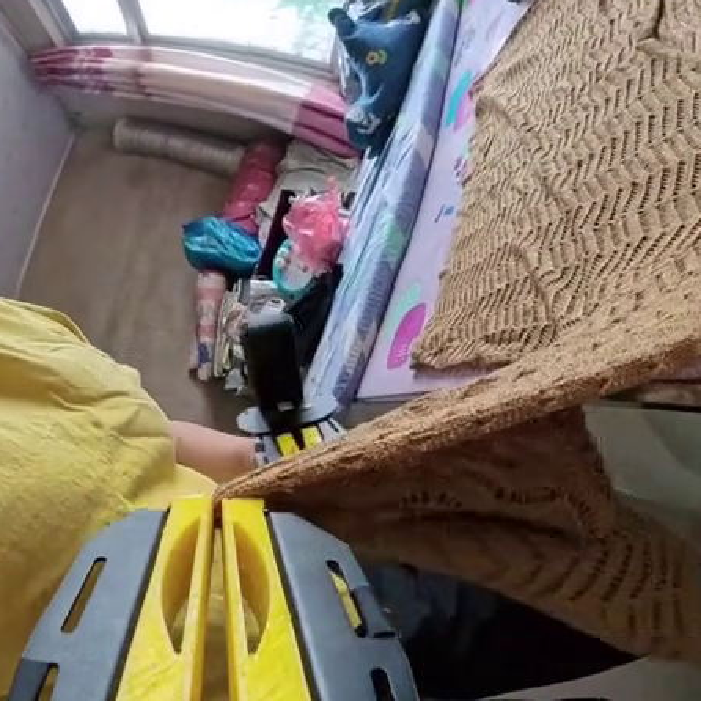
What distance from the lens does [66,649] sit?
0.165 ft

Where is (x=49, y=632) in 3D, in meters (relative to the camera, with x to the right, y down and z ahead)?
(-0.051, 0.047, 0.052)

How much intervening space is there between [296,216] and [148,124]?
173.4 centimetres

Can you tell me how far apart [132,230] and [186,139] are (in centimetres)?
72.0

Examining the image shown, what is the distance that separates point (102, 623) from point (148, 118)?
132.99 inches

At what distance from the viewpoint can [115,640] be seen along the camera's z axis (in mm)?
55

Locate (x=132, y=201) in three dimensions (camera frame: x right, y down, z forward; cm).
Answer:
(-138.3, -110.7, 281.9)

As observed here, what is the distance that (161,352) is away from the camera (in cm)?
272.7

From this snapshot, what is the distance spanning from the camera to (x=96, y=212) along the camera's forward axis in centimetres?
275.3

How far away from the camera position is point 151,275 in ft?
9.141

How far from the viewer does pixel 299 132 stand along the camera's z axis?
8.103ft

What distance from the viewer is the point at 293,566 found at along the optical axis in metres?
0.083

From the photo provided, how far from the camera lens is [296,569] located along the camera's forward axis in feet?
0.272

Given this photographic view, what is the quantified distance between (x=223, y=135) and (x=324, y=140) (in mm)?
796

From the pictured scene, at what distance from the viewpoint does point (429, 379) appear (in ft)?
1.993

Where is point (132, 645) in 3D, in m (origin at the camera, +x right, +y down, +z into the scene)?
(-0.035, 0.049, 0.056)
